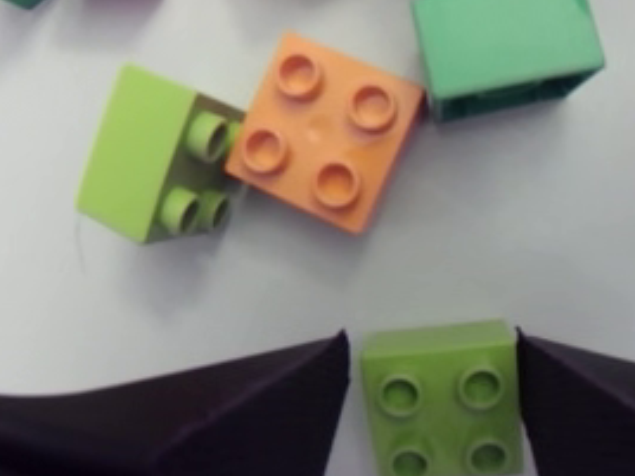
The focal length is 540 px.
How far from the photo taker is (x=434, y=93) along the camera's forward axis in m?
0.087

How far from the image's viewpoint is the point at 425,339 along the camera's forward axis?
10.6 cm

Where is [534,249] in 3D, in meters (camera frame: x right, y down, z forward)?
(0.049, 0.003, 0.114)

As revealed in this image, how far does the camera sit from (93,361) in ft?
0.473

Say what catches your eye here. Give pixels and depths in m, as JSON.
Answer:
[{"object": "orange brick", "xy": [325, 133], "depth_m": 0.104}, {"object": "lime green two-by-two brick", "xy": [441, 396], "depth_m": 0.098}]

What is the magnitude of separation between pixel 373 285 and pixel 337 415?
0.032 metres

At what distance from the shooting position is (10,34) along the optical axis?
0.144 m

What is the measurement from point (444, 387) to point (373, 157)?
4.6cm

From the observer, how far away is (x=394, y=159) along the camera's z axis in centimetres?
10.5

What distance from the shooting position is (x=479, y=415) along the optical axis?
97mm

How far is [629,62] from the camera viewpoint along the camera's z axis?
0.105m

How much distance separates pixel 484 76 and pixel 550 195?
41mm

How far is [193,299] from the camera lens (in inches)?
5.29

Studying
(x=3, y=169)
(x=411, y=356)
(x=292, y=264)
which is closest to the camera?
(x=411, y=356)

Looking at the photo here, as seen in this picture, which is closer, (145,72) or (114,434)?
(114,434)

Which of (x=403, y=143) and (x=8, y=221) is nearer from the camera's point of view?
(x=403, y=143)

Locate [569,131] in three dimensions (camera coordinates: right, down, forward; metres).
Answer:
(0.057, -0.024, 0.110)

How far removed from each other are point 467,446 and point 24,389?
0.453 ft
